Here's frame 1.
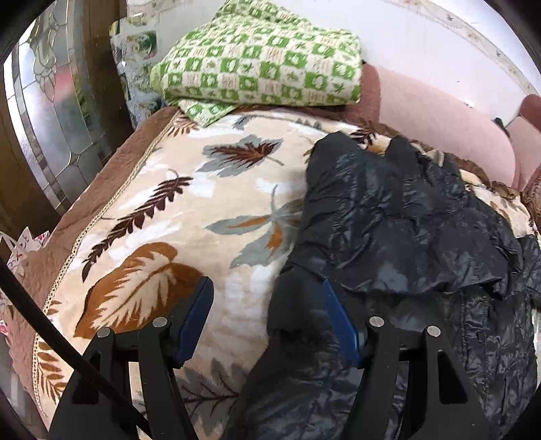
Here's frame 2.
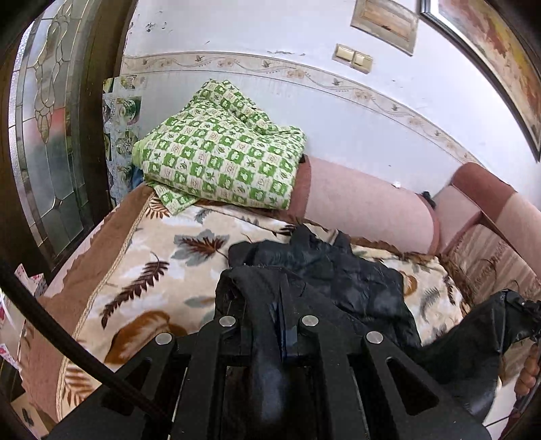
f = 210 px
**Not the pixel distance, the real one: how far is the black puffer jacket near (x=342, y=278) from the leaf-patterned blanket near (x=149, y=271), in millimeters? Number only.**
454

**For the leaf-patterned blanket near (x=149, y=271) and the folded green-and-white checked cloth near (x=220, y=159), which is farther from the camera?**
folded green-and-white checked cloth

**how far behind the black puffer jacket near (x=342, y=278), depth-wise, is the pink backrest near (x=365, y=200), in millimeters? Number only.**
246

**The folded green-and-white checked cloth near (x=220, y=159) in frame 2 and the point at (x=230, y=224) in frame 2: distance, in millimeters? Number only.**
196

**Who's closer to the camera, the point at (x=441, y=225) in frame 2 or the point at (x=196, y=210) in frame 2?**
point at (x=196, y=210) in frame 2

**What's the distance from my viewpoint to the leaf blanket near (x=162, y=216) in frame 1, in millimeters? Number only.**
256

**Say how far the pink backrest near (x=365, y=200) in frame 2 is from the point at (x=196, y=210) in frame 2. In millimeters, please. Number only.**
592

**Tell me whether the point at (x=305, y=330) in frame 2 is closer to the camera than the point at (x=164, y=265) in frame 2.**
Yes.

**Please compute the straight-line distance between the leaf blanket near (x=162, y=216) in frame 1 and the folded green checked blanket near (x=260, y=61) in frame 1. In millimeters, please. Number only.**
352

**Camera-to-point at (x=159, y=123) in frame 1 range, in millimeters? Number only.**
425

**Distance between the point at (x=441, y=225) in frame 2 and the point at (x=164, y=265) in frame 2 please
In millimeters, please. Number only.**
1188

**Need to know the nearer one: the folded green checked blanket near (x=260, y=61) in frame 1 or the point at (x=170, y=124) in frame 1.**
folded green checked blanket near (x=260, y=61) in frame 1

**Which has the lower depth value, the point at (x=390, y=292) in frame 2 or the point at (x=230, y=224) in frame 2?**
point at (x=390, y=292) in frame 2

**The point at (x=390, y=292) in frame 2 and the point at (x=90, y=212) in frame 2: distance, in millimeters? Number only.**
1210

